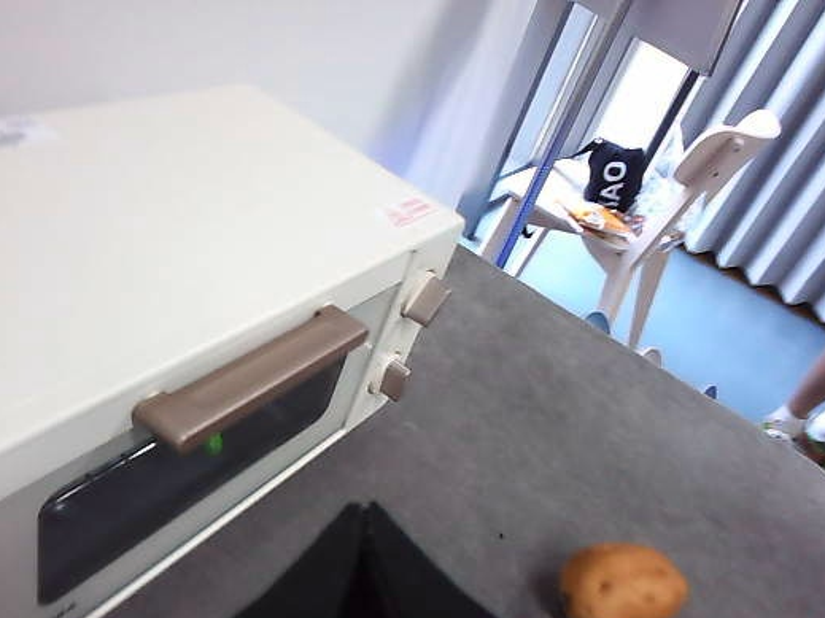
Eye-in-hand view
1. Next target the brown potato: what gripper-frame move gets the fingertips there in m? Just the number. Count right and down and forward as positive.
[0.175, 0.229, 0.302]
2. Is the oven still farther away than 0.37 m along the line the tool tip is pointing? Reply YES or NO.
NO
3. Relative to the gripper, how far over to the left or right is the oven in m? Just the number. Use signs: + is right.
-0.093
